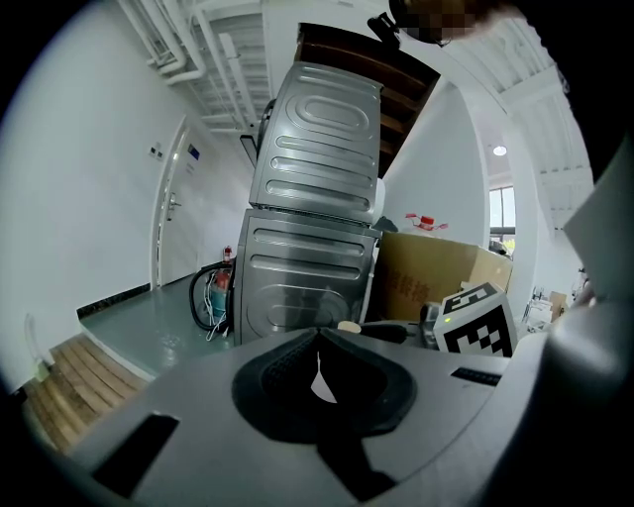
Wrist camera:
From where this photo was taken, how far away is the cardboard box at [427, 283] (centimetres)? It's 49.8 centimetres away.
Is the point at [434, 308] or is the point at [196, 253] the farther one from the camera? The point at [196, 253] is more distant.
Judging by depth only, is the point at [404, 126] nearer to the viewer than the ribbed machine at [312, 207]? no
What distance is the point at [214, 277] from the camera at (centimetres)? 108.4 centimetres from the camera.
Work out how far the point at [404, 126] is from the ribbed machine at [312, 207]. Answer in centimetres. I'd say 165.6 centimetres.
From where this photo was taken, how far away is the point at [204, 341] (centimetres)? Maybe 83.7 centimetres.
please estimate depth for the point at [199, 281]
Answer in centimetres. Somewhere near 113.2 centimetres.
